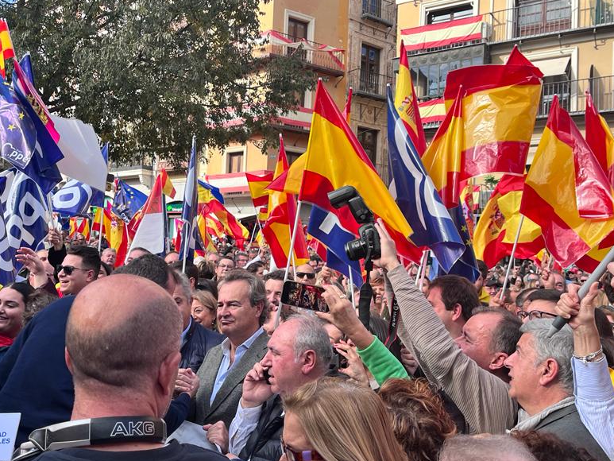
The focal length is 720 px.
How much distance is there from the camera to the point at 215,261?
1122 cm

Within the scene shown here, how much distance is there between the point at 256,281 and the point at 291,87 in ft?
46.6

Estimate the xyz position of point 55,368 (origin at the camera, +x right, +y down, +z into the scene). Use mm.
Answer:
(-918, 504, 2609)

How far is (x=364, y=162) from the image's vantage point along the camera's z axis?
18.7ft

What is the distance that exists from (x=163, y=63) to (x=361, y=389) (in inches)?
529

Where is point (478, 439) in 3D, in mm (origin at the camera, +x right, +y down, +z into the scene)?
(390, 475, 1665)

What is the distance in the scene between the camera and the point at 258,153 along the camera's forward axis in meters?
32.6

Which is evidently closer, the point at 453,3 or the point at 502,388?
the point at 502,388

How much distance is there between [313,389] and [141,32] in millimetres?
12856

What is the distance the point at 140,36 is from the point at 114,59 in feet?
2.62

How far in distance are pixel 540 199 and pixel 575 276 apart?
27.8ft

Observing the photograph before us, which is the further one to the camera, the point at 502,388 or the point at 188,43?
the point at 188,43

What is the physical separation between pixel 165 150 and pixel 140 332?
599 inches

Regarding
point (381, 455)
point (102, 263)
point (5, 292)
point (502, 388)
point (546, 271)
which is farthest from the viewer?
point (546, 271)

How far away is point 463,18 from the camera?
2956 cm

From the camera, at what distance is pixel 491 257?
1002 cm

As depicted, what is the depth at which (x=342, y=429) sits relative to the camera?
7.38ft

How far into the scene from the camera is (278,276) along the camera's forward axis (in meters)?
6.36

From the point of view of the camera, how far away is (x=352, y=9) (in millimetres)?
35524

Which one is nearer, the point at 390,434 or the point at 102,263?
the point at 390,434

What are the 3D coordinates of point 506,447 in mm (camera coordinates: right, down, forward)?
(435, 474, 1598)

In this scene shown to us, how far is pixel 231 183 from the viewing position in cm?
3265

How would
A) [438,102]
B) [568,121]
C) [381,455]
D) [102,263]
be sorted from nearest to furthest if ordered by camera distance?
[381,455] → [102,263] → [568,121] → [438,102]
